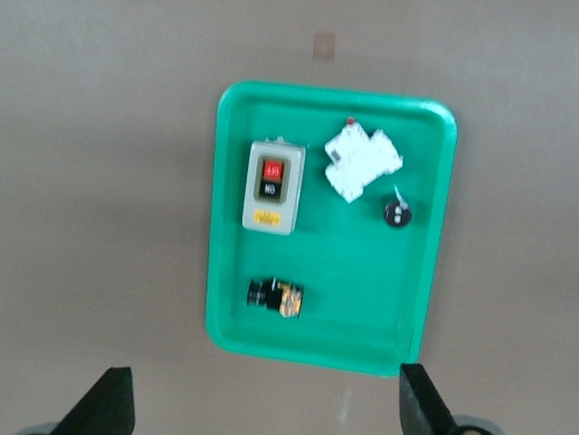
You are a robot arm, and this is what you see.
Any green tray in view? yes
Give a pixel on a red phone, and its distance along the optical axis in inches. No red phone in view, so I can't say.
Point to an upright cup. I can't spot any upright cup.
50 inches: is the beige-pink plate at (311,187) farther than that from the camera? I don't see any beige-pink plate in this image.
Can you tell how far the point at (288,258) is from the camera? ~22 inches
